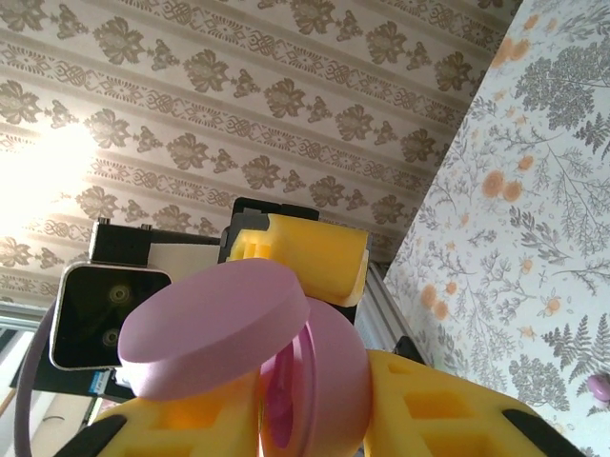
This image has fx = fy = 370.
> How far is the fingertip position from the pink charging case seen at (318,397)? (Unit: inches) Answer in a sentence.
The pink charging case seen at (318,397) is located 0.8in from the end effector's fingertips.
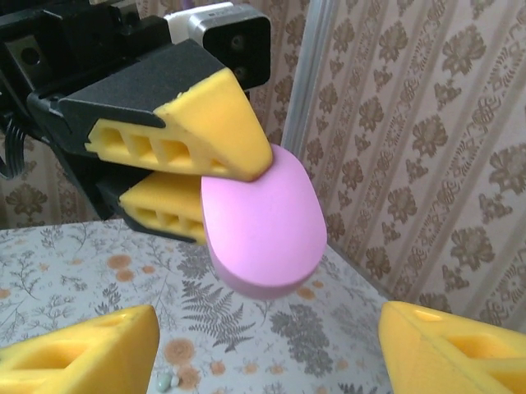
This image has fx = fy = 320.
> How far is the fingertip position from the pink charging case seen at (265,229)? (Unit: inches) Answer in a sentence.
The pink charging case seen at (265,229) is located 1.1in from the end effector's fingertips.
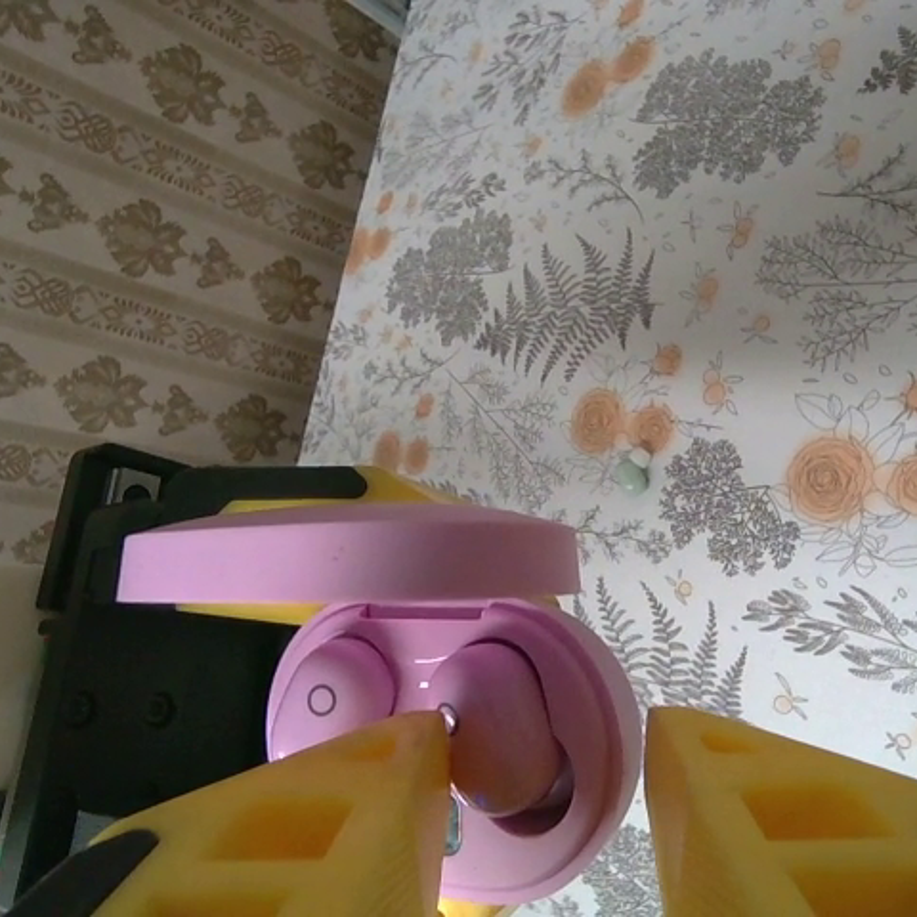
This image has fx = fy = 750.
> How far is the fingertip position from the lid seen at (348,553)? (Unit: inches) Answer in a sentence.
The lid seen at (348,553) is located 1.5in from the end effector's fingertips.
